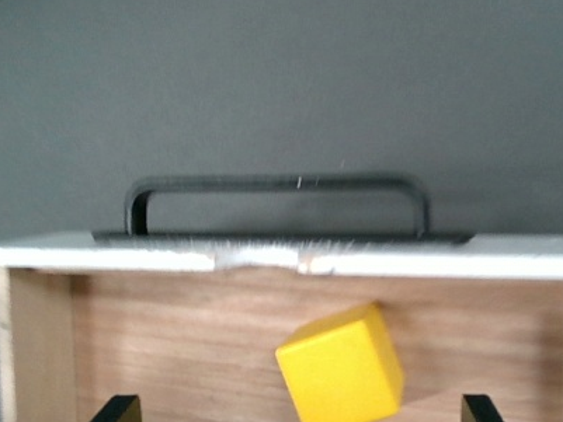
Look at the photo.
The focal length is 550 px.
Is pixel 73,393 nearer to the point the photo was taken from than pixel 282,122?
yes

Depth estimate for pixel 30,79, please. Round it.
0.48 meters or so.

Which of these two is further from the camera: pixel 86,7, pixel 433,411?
It would be pixel 86,7.

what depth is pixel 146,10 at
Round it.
Around 0.45 meters.

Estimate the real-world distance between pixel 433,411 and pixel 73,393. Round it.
Straight line: 0.22 meters.

